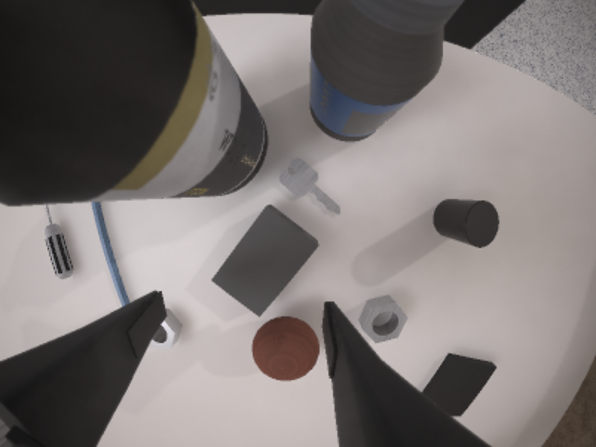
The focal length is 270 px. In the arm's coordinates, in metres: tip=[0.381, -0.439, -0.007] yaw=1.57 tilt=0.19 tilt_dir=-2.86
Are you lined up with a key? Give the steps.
Key: pixel (305, 183)
Going straight down, the gripper lands at: (252, 288)
Error right in the image ≈ 0.028 m
Error up in the image ≈ 0.059 m
Image right, in the arm's axes = (cos(yaw), sin(yaw)) = (cos(1.57), sin(1.57)) = (0.001, 1.000)
Image up, in the arm's axes = (-sin(yaw), cos(yaw)) = (-1.000, 0.001)
Move = error right * image right + error up * image up = 0.028 * (0.001, 1.000) + 0.059 * (-1.000, 0.001) = (-0.059, 0.028) m
New position = tip + move = (0.381, -0.439) + (-0.059, 0.028) = (0.322, -0.411) m
Length of the move = sqrt((-0.059)^2 + 0.028^2) = 0.065 m
Lined up (within 0.02 m)? 0.065 >= 0.02, so no
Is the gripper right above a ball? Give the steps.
Ball: pixel (286, 348)
Going straight down, the gripper lands at: (252, 288)
Error right in the image ≈ 0.020 m
Error up in the image ≈ -0.027 m
Image right, in the arm's axes = (cos(yaw), sin(yaw)) = (cos(1.57), sin(1.57)) = (0.001, 1.000)
Image up, in the arm's axes = (-sin(yaw), cos(yaw)) = (-1.000, 0.001)
Move = error right * image right + error up * image up = 0.020 * (0.001, 1.000) + (-0.027) * (-1.000, 0.001) = (0.027, 0.020) m
New position = tip + move = (0.381, -0.439) + (0.027, 0.020) = (0.408, -0.419) m
Length of the move = sqrt(0.027^2 + 0.020^2) = 0.034 m
Lined up (within 0.02 m)? 0.034 >= 0.02, so no
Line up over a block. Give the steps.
Block: pixel (265, 260)
Going straight down, the gripper lands at: (252, 288)
Error right in the image ≈ 0.007 m
Error up in the image ≈ 0.016 m
Image right, in the arm's axes = (cos(yaw), sin(yaw)) = (cos(1.57), sin(1.57)) = (0.001, 1.000)
Image up, in the arm's axes = (-sin(yaw), cos(yaw)) = (-1.000, 0.001)
Move = error right * image right + error up * image up = 0.007 * (0.001, 1.000) + 0.016 * (-1.000, 0.001) = (-0.016, 0.007) m
New position = tip + move = (0.381, -0.439) + (-0.016, 0.007) = (0.365, -0.432) m
Length of the move = sqrt((-0.016)^2 + 0.007^2) = 0.017 m
Already lined up (within 0.02 m)? 0.017 < 0.02, so yes
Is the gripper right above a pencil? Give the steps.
Pencil: pixel (109, 253)
Going straight down, the gripper lands at: (252, 288)
Error right in the image ≈ -0.112 m
Error up in the image ≈ 0.009 m
Image right, in the arm's axes = (cos(yaw), sin(yaw)) = (cos(1.57), sin(1.57)) = (0.001, 1.000)
Image up, in the arm's axes = (-sin(yaw), cos(yaw)) = (-1.000, 0.001)
Move = error right * image right + error up * image up = -0.112 * (0.001, 1.000) + 0.009 * (-1.000, 0.001) = (-0.009, -0.112) m
New position = tip + move = (0.381, -0.439) + (-0.009, -0.112) = (0.372, -0.551) m
Length of the move = sqrt((-0.009)^2 + (-0.112)^2) = 0.112 m
Lined up (within 0.02 m)? 0.112 >= 0.02, so no
